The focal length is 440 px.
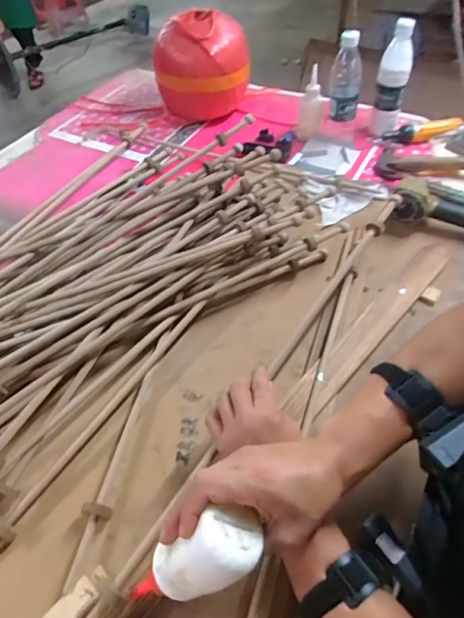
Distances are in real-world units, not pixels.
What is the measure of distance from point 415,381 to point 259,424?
0.153 m

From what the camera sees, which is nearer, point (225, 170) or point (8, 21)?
point (225, 170)

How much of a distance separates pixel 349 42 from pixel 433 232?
0.381 metres

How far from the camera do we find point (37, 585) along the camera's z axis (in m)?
0.472

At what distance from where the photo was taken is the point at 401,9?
6.528 ft

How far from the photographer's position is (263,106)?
1.055 meters

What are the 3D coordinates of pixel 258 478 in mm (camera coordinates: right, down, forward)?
(21, 135, 353)

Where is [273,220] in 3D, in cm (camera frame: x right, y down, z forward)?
(6.2, -13.3, 67.0)

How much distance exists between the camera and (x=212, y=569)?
0.335 metres

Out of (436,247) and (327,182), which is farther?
(327,182)

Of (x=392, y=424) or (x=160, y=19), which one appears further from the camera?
(x=160, y=19)

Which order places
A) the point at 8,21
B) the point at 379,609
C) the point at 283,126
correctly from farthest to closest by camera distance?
the point at 8,21 → the point at 283,126 → the point at 379,609

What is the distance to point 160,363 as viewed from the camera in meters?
0.632

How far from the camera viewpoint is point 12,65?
6.914ft

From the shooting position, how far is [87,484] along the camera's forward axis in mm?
540

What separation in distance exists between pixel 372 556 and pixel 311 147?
2.546 ft

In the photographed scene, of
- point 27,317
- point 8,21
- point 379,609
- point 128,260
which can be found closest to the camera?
point 379,609

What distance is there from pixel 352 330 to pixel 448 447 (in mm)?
275

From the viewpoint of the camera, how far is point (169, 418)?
59.1 centimetres

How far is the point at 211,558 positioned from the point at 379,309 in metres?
0.434

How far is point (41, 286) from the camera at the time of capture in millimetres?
629

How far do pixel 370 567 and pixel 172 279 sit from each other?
1.353 feet

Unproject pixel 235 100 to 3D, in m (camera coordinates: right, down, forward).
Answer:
(0.009, -0.472, 1.004)
